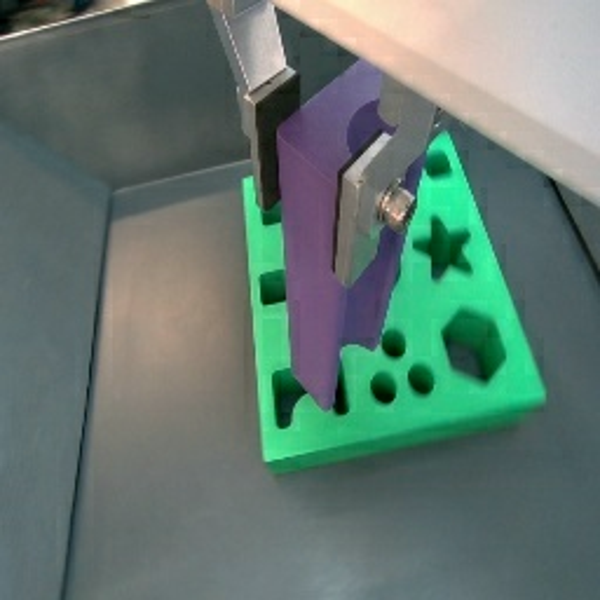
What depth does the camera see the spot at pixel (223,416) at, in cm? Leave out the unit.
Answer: 36
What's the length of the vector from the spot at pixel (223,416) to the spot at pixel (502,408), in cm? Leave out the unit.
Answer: 24
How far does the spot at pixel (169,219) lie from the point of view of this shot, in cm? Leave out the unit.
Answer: 45
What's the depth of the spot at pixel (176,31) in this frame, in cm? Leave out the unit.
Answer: 38
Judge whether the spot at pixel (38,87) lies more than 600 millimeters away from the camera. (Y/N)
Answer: N.
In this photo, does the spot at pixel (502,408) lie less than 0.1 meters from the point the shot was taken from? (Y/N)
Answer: N.
